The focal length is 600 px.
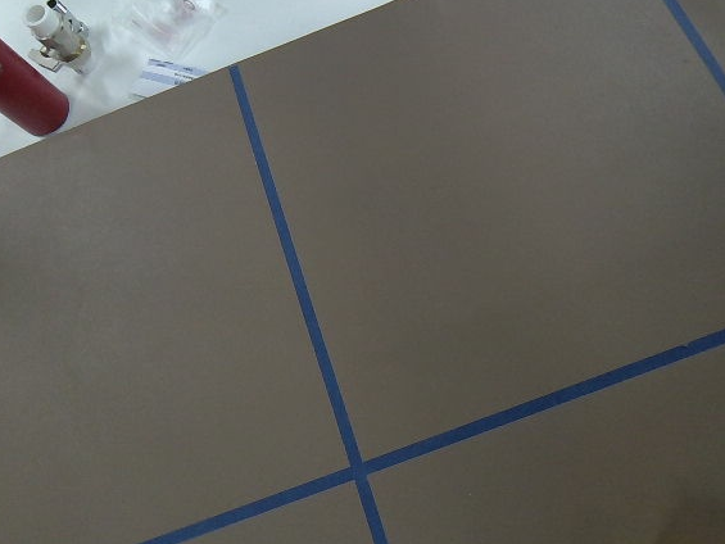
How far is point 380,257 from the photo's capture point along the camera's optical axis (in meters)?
0.51

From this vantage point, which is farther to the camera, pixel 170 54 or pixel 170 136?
pixel 170 54

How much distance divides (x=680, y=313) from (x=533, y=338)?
0.11 meters

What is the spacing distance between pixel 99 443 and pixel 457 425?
0.30 meters

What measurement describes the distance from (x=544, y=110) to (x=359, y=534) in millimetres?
385

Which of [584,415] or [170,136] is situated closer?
[584,415]

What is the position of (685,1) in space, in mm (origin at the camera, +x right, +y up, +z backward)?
(292, 245, -525)

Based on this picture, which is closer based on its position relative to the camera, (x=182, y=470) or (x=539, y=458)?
(x=539, y=458)

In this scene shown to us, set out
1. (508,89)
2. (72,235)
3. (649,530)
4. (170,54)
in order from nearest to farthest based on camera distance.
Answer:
(649,530) → (508,89) → (72,235) → (170,54)

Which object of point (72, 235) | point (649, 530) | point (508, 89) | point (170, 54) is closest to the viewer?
point (649, 530)

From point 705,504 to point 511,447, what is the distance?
140 mm

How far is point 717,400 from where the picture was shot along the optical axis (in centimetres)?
43.8

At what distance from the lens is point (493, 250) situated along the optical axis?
0.50m

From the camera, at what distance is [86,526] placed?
1.627ft

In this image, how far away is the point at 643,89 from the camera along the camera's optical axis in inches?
20.11

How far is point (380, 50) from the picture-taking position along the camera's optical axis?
0.57 m

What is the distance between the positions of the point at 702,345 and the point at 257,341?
0.35m

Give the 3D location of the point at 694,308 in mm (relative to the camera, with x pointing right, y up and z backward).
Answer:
(259, -29, -457)

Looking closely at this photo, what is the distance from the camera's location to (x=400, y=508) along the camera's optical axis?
18.00 inches

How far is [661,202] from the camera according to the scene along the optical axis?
483 mm

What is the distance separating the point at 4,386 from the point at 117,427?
120 mm

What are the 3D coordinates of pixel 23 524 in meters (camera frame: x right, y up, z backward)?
(-0.282, -0.210, -0.506)

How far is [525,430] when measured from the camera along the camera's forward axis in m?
0.46
